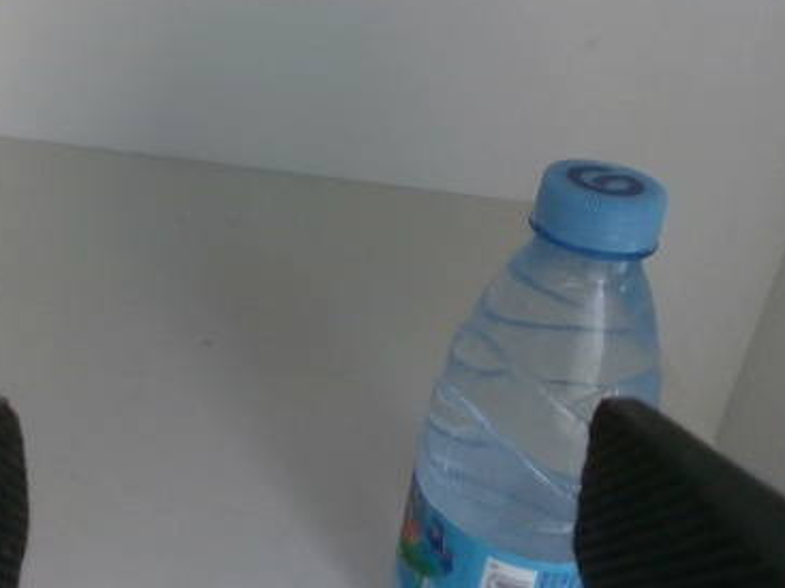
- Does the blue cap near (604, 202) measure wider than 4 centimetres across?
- no
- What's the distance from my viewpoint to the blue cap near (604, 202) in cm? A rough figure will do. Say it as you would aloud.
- twenty-three centimetres
